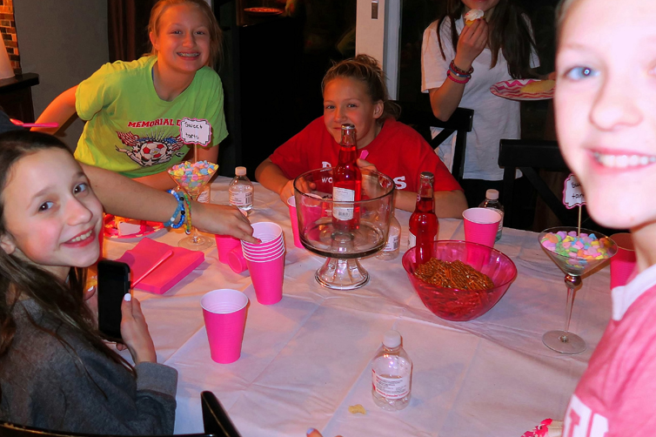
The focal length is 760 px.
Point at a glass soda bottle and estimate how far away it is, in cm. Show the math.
Pixel: (347, 182)
Edge pixels: (346, 231), (347, 124)
Apparent size = √((347 − 346)² + (231 − 124)²) = 107 px
True size ≈ 22.7 cm
Depth = focal length × true size / apparent size = 760 × 22.7 / 107 = 161.2 cm
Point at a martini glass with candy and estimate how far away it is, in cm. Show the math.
Pixel: (573, 268)
Edge pixels: (563, 353), (579, 229)
Apparent size = √((579 − 563)² + (353 − 229)²) = 125 px
True size ≈ 20.4 cm
Depth = focal length × true size / apparent size = 760 × 20.4 / 125 = 124.0 cm
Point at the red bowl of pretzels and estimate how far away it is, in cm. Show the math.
Pixel: (459, 279)
Edge pixels: (411, 279), (514, 279)
Apparent size = 514 − 411 = 103 px
True size ≈ 18.0 cm
Depth = focal length × true size / apparent size = 760 × 18.0 / 103 = 132.8 cm
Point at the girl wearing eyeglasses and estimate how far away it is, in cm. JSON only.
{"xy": [478, 59], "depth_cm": 226.8}
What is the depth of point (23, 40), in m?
3.023
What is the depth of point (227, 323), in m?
1.183
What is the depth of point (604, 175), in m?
0.666
